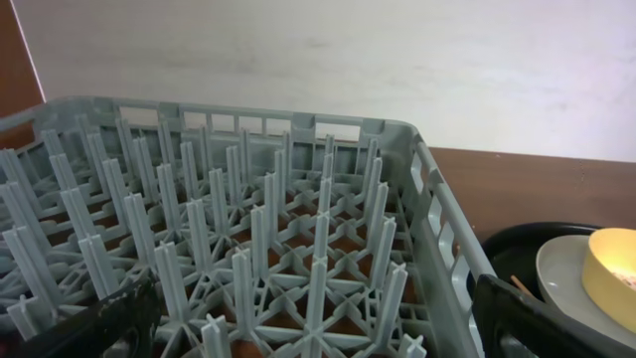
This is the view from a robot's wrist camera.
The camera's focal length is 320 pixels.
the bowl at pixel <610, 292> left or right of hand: Right.
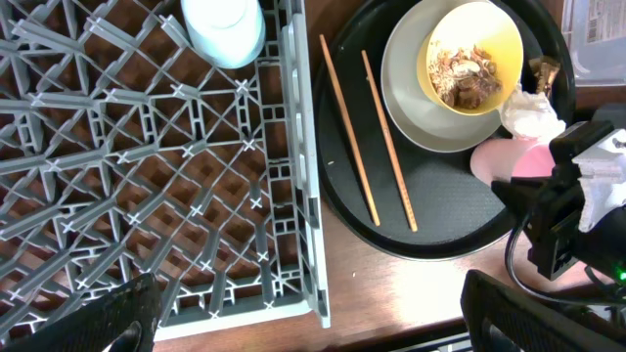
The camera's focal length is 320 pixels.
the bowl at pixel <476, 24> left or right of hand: Right.
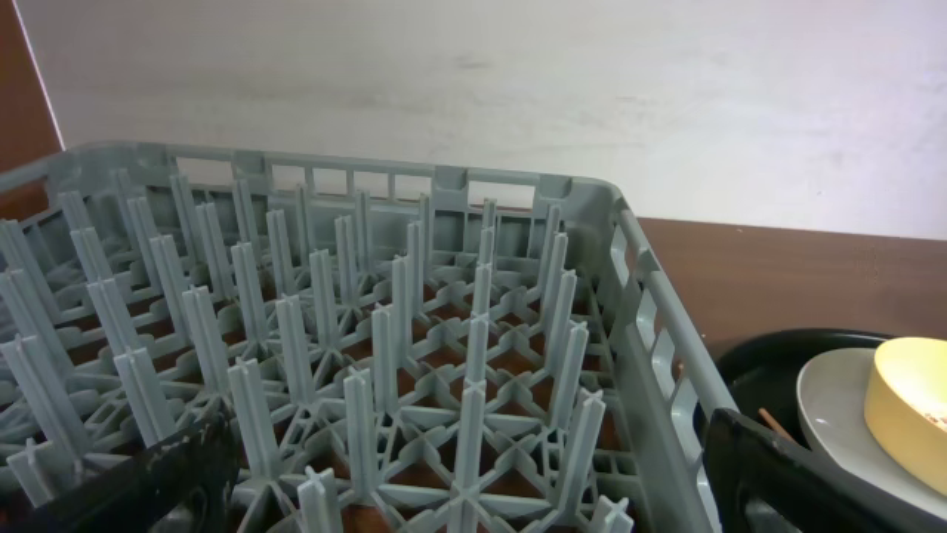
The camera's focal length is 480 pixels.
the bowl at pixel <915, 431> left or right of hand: Right.
